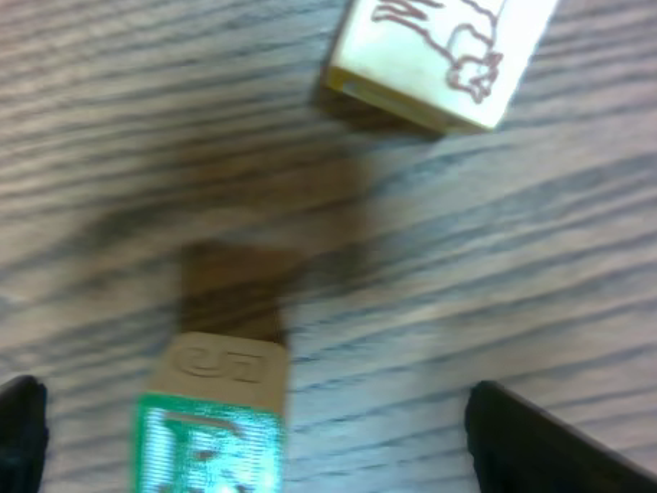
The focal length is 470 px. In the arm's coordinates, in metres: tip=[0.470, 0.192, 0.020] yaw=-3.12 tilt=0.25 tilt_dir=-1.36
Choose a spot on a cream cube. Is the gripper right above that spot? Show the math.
Cream cube: at (441, 32)
Spot straight below the gripper: (268, 403)
Offset right in the picture ≈ 0.028 m
Offset up in the picture ≈ 0.069 m
Picture right, in the arm's axes = (cos(yaw), sin(yaw)) = (cos(-3.12), sin(-3.12)) = (-1.000, -0.022)
Picture up, in the arm's axes = (-sin(yaw), cos(yaw)) = (0.022, -1.000)
Move = offset right × picture right + offset up × picture up = 0.028 × (-1.000, -0.022) + 0.069 × (0.022, -1.000) = (-0.026, -0.070) m
Target = tip + move = (0.470, 0.192) + (-0.026, -0.070) = (0.444, 0.122) m
Distance to move = √((-0.026)² + (-0.070)²) = 0.075 m
Lined up (within 0.02 m)? 0.075 ≥ 0.02, so no
